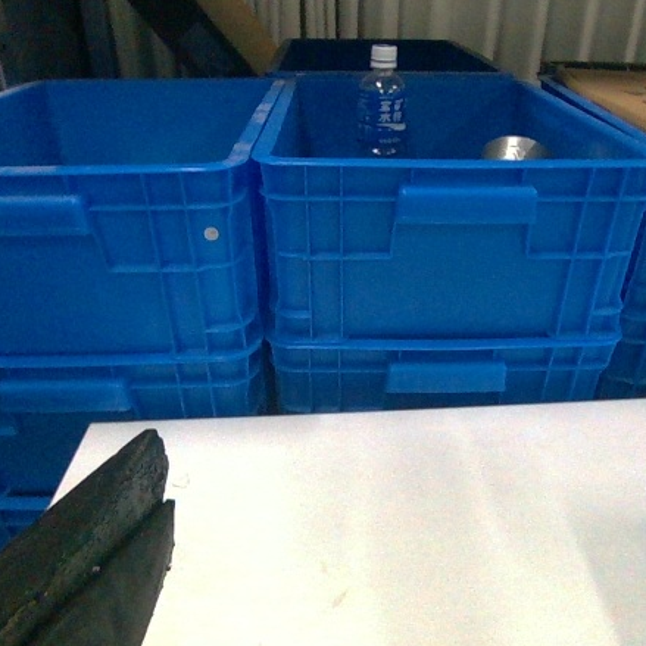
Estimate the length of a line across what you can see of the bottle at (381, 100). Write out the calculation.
Actual size ≈ 5.7 cm
Edges: (358, 100), (405, 100)
Apparent size = 405 - 358 = 47 px
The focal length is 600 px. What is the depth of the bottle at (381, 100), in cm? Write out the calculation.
Depth = focal length × actual size / apparent size = 600 × 5.7 / 47 = 72.8 cm
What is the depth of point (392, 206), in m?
0.45
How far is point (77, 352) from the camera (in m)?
0.48
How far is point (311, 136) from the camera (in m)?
0.81
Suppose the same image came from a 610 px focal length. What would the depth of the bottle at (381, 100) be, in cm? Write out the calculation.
Depth = focal length × actual size / apparent size = 610 × 5.7 / 47 = 74.0 cm
